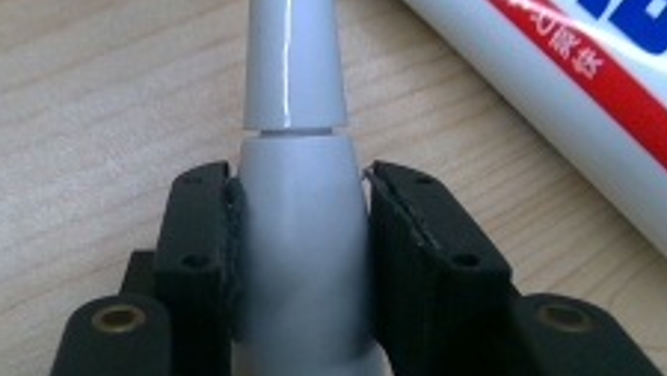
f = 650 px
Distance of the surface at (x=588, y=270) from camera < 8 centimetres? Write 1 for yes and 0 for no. 0
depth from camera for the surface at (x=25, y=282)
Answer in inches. 5.0 inches
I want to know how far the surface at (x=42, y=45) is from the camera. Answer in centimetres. 13.3 centimetres
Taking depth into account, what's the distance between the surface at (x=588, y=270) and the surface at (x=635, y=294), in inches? 0.5 inches
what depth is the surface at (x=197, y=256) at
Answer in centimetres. 7.5 centimetres
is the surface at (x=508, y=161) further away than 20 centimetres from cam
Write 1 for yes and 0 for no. 0
